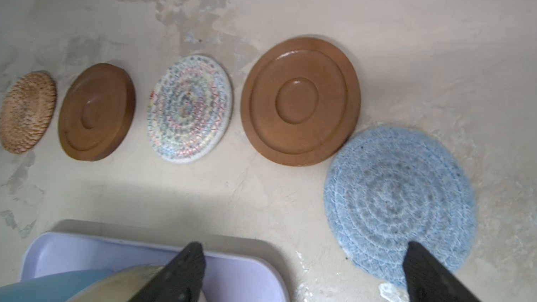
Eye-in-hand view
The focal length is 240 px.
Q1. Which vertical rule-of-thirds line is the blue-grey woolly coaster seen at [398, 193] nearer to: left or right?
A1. right

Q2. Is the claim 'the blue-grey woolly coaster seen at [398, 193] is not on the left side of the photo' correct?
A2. yes

